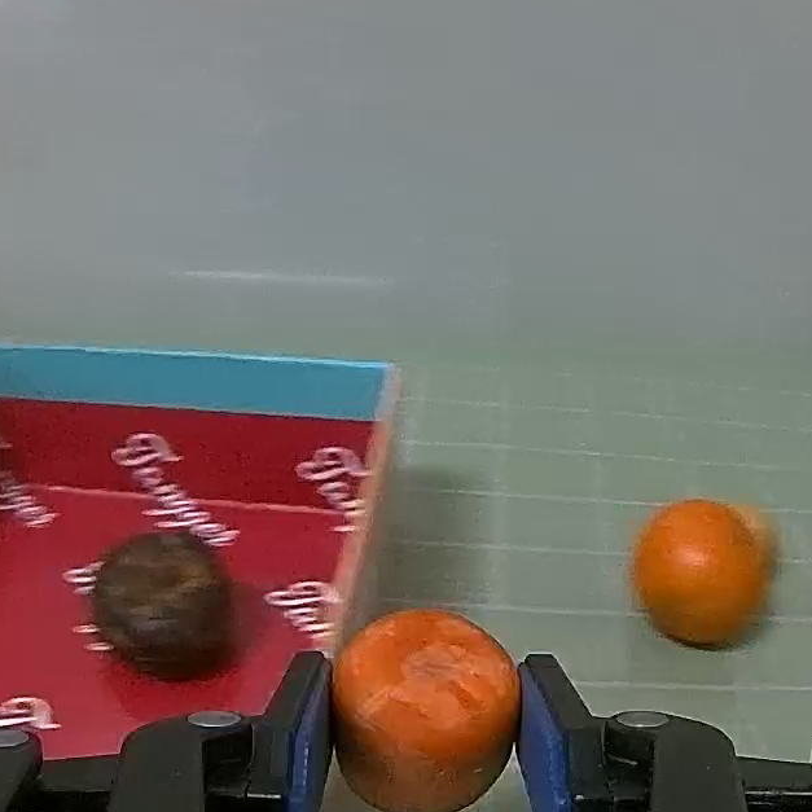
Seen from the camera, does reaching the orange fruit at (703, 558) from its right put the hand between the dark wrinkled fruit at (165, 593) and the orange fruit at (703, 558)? no
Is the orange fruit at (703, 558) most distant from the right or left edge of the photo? left
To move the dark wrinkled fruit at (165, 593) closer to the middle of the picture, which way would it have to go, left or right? right
